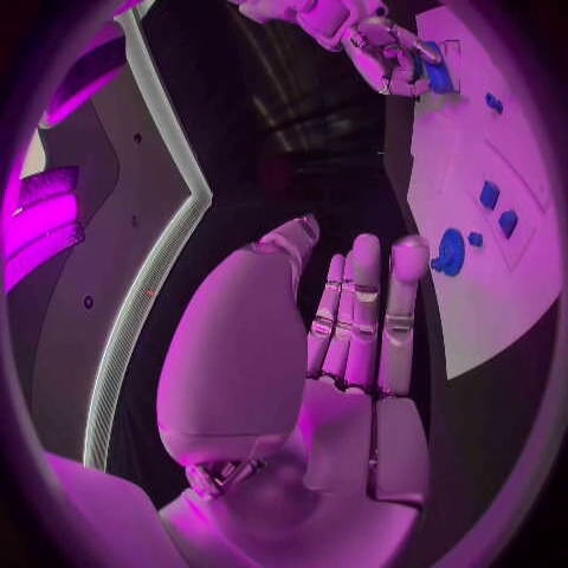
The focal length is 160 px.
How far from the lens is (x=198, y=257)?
3.732 feet

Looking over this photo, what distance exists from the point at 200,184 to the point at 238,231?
0.861m

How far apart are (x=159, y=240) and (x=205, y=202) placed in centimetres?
59.2

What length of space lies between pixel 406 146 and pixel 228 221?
1195 millimetres

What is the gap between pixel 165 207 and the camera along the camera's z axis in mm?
1162

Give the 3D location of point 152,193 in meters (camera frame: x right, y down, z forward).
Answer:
(-1.180, -0.631, 1.027)

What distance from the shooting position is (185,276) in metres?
1.086

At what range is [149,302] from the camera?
105.8cm

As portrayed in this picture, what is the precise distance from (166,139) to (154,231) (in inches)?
28.13

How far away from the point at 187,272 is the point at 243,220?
0.543 m

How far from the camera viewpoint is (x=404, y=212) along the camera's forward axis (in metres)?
0.397

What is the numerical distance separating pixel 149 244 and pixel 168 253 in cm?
19.3

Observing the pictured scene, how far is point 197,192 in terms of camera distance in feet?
4.605

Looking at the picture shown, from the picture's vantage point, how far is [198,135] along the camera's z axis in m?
1.257

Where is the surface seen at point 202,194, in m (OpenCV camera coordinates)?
(-0.884, -0.754, 1.469)

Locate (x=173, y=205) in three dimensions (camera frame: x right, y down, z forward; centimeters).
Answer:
(-107.1, -59.2, 122.9)

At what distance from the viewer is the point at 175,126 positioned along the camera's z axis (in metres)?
1.036

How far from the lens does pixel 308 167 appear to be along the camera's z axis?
116.6 centimetres
